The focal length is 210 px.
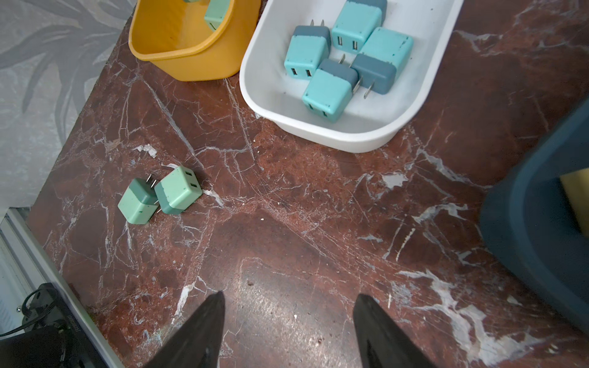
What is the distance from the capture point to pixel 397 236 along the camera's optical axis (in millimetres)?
190

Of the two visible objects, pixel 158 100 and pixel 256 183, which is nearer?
pixel 256 183

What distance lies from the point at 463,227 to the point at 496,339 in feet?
0.260

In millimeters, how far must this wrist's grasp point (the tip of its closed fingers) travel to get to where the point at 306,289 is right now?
123

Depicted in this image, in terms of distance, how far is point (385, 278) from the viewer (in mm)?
187

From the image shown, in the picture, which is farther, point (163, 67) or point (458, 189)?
point (163, 67)

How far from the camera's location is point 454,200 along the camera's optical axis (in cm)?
18.1

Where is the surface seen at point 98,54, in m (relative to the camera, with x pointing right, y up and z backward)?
(-0.401, 0.260, -0.439)

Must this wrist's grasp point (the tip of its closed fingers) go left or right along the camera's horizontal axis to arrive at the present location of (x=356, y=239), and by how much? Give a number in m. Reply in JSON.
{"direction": "right", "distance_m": 0.066}

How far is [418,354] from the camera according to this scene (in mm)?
62

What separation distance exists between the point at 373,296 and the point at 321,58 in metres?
0.228

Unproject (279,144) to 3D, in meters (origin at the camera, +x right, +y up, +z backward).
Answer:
(-0.010, 0.045, -0.247)

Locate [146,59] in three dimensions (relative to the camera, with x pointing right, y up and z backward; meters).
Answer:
(-0.174, 0.144, -0.254)

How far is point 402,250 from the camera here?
18.7 centimetres

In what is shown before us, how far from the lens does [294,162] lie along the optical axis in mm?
236

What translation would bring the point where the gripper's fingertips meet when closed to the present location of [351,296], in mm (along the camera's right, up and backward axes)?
(59, -46, -99)

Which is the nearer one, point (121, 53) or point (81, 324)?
point (81, 324)

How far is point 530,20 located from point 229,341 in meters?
0.410

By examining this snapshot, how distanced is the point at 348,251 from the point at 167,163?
0.269m

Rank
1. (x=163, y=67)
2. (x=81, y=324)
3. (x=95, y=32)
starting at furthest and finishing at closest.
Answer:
(x=95, y=32) > (x=81, y=324) > (x=163, y=67)

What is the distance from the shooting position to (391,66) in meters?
0.190

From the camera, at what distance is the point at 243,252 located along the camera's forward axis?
0.775 ft

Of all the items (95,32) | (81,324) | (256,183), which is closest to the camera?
(256,183)

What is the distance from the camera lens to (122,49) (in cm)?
39.1

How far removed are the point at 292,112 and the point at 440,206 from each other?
17.4 cm

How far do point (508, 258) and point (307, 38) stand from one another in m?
0.247

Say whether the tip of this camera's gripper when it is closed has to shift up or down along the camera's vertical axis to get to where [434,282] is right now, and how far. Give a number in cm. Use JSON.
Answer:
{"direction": "down", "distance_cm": 2.6}
